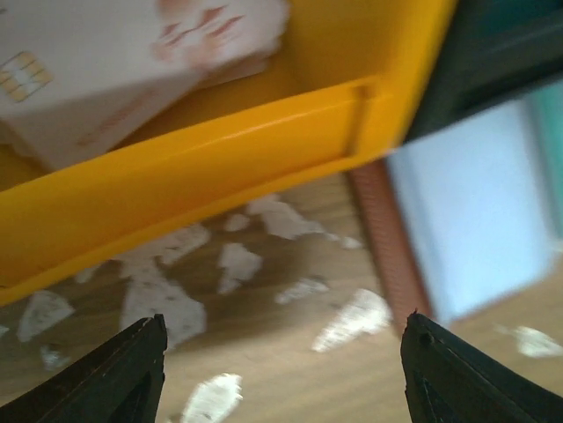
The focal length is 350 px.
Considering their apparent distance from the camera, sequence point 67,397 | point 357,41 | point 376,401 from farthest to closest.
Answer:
point 376,401, point 357,41, point 67,397

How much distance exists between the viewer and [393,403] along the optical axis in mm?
143

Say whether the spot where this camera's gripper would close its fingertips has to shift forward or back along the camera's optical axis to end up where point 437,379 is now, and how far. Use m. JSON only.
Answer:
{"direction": "back", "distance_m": 0.022}

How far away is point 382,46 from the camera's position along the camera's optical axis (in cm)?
7.6

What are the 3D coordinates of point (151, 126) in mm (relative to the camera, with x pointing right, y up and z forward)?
(-42, 29, 113)

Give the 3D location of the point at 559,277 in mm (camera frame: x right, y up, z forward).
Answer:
(133, -30, 163)

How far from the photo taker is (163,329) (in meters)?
0.10

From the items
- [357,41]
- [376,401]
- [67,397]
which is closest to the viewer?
[67,397]

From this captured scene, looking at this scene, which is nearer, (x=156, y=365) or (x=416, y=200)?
(x=156, y=365)

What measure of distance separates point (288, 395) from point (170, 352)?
0.157ft

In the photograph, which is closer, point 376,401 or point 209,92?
point 209,92

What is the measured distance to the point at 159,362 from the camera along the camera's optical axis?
3.64 inches

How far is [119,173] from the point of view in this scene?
67 millimetres

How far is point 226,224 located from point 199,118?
3.7 centimetres

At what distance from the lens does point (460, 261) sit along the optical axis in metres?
0.14

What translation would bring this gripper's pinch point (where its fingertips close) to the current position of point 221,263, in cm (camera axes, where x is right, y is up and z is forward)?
(-2.2, 1.7, 2.6)

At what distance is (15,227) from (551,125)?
0.613 ft

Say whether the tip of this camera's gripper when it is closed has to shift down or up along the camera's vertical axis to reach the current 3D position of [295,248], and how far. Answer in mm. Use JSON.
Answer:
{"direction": "up", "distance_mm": 22}

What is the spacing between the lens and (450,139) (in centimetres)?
13.1

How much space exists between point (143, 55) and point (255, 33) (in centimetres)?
3.4

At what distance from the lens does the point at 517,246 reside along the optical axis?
0.469ft

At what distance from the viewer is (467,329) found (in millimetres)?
151

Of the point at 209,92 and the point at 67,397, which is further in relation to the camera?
the point at 209,92

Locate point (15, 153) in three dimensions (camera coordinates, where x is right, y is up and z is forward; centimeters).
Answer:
(-7.8, 1.8, 10.1)

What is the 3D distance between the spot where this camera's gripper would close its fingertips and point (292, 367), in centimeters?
4.3

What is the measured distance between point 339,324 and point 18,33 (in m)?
0.14

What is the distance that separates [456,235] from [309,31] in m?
0.09
